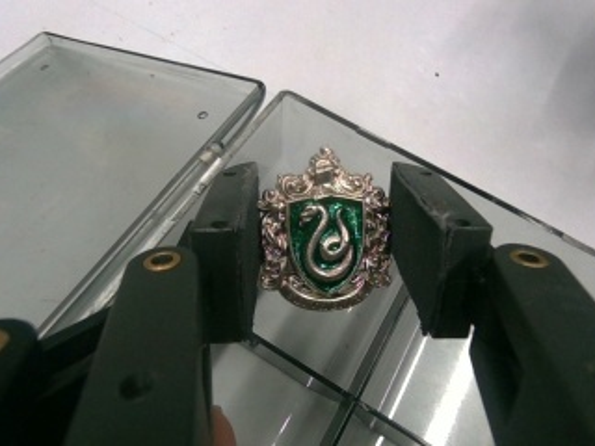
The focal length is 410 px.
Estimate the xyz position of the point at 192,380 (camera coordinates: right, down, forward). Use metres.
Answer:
(-0.012, 0.019, 0.048)

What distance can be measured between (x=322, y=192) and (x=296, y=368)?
6.3 centimetres

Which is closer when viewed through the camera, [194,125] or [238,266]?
[238,266]

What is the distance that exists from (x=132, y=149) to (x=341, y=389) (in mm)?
118

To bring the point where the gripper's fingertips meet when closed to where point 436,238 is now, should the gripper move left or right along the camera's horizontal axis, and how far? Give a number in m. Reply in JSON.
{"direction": "right", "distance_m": 0.019}

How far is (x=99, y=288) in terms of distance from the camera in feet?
0.443

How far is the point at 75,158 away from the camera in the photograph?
0.512 ft

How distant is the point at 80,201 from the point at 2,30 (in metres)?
0.103

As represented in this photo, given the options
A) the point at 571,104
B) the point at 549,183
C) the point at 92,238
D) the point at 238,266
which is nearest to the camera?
the point at 238,266

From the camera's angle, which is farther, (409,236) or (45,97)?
(45,97)

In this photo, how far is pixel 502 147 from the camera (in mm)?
171

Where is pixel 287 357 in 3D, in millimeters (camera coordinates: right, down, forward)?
(-3, 43, 128)

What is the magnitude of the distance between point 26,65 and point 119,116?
0.051m

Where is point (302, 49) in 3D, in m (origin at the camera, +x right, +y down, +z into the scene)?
(0.002, -0.082, 0.190)

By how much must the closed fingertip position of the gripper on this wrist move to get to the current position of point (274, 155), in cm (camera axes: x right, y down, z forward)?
(-1.6, -2.3, 5.5)

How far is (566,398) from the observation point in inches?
1.78

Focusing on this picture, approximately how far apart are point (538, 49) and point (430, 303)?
0.190 meters

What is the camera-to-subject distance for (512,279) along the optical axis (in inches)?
2.54

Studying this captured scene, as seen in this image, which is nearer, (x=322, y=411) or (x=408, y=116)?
(x=322, y=411)

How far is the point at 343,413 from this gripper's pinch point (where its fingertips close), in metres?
0.064

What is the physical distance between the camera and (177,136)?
16.3 centimetres

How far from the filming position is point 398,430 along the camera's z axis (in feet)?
0.394

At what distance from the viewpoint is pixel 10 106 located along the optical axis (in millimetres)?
165

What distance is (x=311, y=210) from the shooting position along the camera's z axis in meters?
0.091

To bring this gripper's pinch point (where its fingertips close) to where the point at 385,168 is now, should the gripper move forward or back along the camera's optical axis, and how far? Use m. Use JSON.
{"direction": "forward", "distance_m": 0.055}

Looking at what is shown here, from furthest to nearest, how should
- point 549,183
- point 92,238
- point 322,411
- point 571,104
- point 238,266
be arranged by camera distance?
point 571,104 > point 549,183 > point 92,238 > point 322,411 > point 238,266

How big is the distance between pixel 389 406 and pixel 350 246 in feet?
0.205
